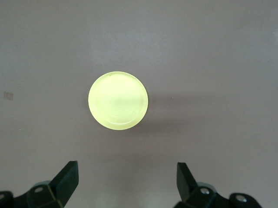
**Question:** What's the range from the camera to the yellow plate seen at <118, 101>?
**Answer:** Looks like 53.8 cm.

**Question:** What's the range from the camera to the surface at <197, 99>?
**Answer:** Looks like 53.8 cm.

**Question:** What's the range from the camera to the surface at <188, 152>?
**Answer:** Looks like 57.4 cm.

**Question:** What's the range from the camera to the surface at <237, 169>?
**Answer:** Looks like 58.4 cm.

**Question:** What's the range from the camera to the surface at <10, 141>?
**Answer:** Looks like 57.2 cm.

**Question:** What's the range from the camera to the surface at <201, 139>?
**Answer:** Looks like 56.5 cm.

